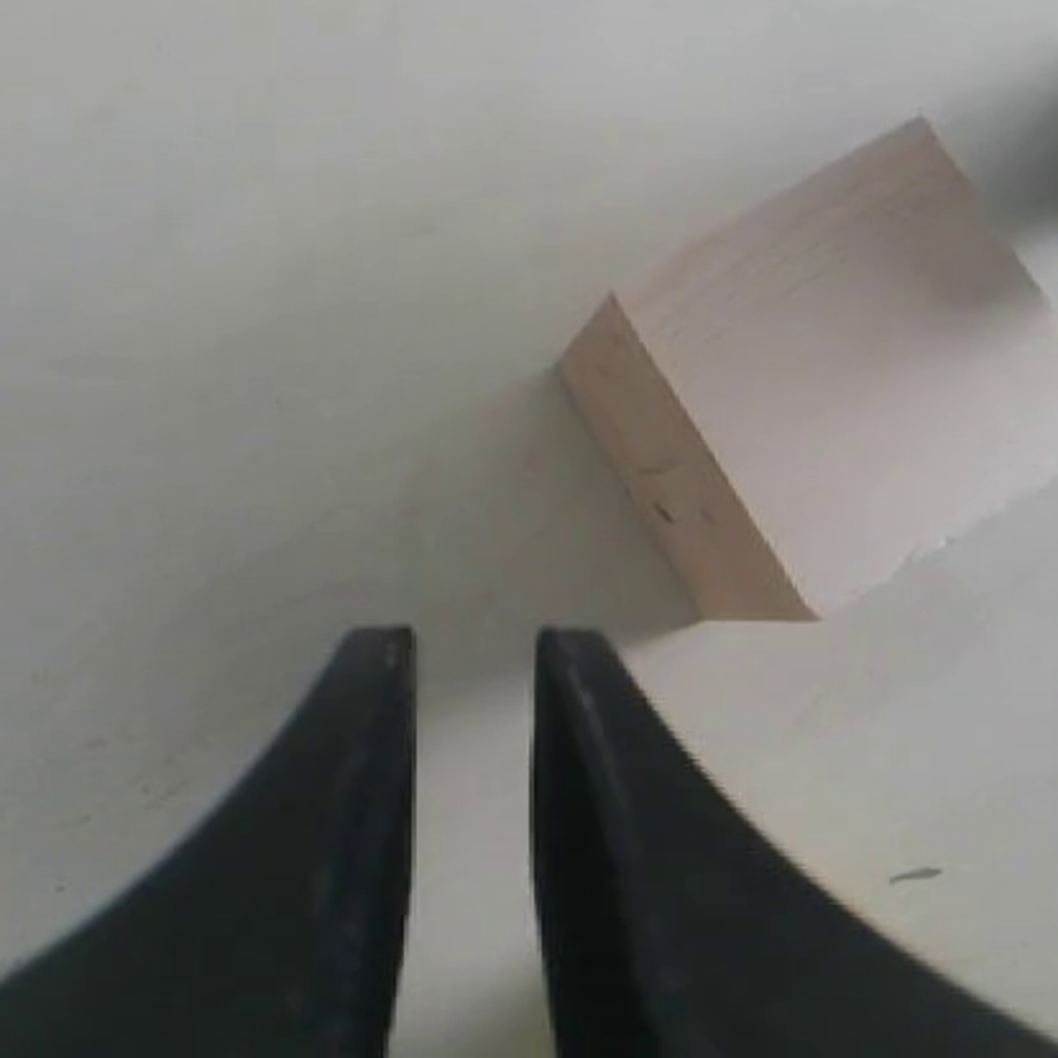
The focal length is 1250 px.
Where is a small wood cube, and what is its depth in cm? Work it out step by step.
Pixel: (842, 379)
Edge pixels: (638, 503), (1022, 269)
Size in the image = √((1022 - 638)² + (503 - 269)²) = 450 px
Physical size ≈ 10.1 cm
Depth = focal length · physical size / size in the image = 1250 · 10.1 / 450 = 28.1 cm
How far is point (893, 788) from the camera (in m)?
0.321
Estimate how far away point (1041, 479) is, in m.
0.256
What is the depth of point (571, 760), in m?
0.093
